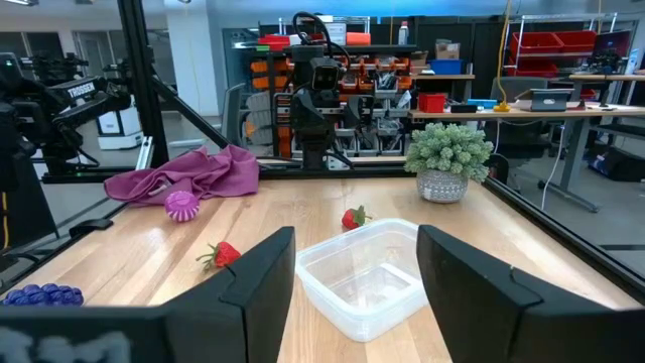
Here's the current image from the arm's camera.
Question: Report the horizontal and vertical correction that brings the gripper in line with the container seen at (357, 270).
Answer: Right by 31 mm and down by 193 mm.

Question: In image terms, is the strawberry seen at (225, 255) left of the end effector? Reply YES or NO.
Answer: YES.

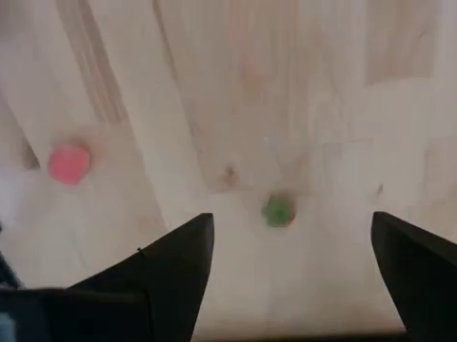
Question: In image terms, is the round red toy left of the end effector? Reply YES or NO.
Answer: YES.

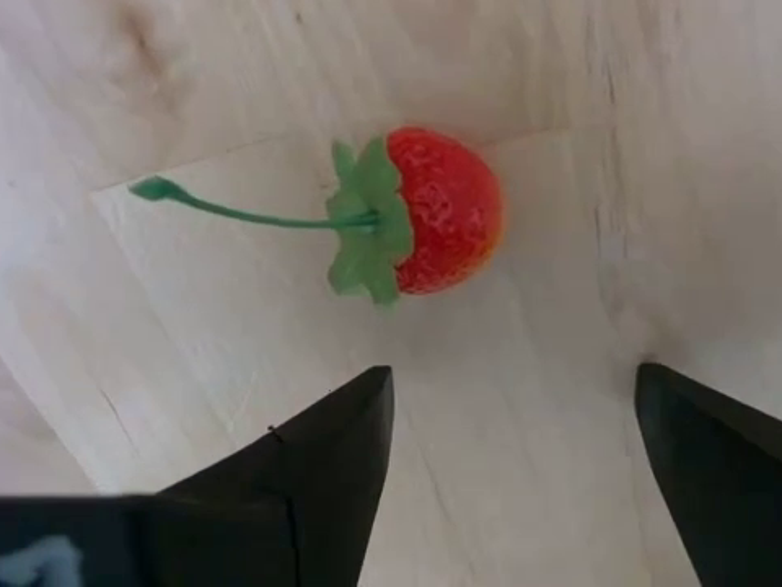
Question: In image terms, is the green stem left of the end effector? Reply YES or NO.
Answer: YES.

